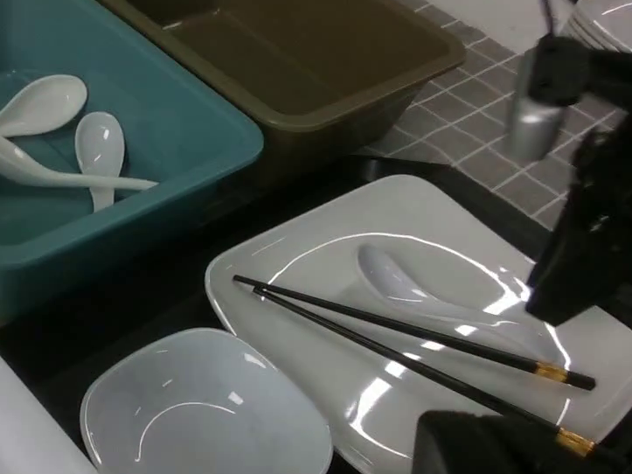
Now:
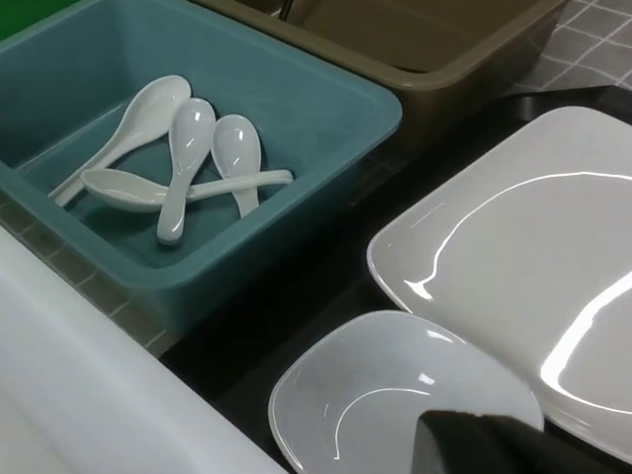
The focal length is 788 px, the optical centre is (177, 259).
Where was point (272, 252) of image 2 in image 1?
[116, 253]
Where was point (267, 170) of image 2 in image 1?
[128, 176]
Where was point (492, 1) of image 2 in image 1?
[362, 65]
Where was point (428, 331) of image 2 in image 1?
[247, 355]
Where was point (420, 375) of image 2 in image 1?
[230, 394]
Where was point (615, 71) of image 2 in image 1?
[454, 154]
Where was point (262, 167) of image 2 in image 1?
[123, 171]
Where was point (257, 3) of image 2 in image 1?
[149, 12]
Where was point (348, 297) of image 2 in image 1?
[179, 311]
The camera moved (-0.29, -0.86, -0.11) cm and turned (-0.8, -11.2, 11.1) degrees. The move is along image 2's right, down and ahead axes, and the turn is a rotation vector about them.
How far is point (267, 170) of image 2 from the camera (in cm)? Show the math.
Same point in image 1: (128, 176)
Lens distortion: small
Corrected for the turn = (128, 176) rotated by (0.8, 11.2, -11.1) degrees = (265, 161)
Shift in y = 161 - 170 = -9 px, too small to triangulate
Depth by eye ≈ 61.7 cm
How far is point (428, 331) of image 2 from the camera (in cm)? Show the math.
Same point in image 1: (247, 355)
Lens distortion: small
Corrected for the turn = (247, 355) rotated by (0.8, 11.2, -11.1) degrees = (423, 316)
Shift in y = 316 - 331 = -15 px
Pixels from centre = 316 - 259 = 57 px
Depth = (focal length × move down - pixels from centre × move ahead) / shift = (788 × (-0.86) - 57 × (-0.11)) / (-15) = (-677.68 - (-6.27)) / (-15) = -671.41 / (-15) = 44.8 cm
